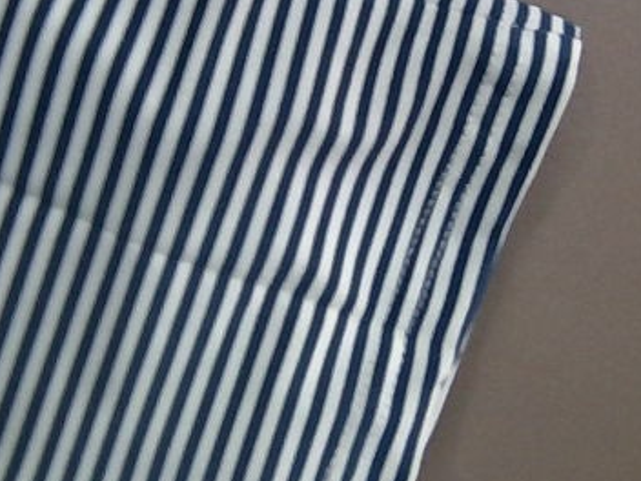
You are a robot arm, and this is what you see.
How far apart, point to point, are the surface at x=243, y=124 and the surface at x=601, y=181 in cm? Leave out the unit. 9.2
i need the depth for the surface at x=463, y=110
Report lengths in cm. Leave out the unit. 20.1
I'm wondering how far the surface at x=254, y=135 is from the surface at x=315, y=163. Report lengths in cm. Leave out the unit. 1.6
